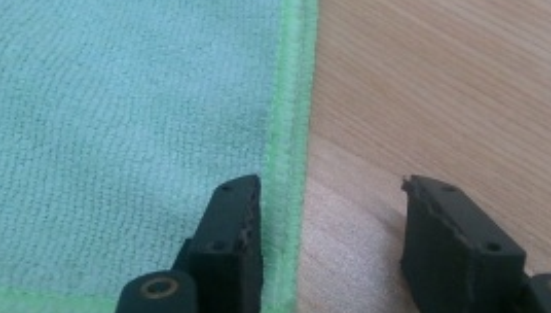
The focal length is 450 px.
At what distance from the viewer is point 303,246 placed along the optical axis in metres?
0.111

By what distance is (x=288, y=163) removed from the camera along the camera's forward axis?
12.0 centimetres

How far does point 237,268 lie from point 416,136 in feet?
0.241

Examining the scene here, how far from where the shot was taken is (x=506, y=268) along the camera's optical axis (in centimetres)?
6.5

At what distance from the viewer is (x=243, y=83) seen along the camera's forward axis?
0.134 m

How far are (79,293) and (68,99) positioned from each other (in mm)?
62

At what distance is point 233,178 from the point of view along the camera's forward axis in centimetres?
10.5

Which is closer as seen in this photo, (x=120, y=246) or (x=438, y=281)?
(x=438, y=281)

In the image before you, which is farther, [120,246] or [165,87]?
[165,87]

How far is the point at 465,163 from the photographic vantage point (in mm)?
118

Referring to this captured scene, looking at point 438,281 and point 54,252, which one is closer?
point 438,281

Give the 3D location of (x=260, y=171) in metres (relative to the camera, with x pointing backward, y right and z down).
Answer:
(-0.116, -0.004, 0.004)

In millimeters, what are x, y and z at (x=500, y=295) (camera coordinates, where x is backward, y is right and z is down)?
(-66, 35, 21)

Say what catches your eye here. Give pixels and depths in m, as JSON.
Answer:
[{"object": "cloth", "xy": [66, 126], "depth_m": 0.117}]

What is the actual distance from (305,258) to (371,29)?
0.075 meters

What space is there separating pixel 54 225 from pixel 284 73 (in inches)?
2.90

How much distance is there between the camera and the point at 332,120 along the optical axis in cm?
12.7

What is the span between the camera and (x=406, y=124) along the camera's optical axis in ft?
0.409
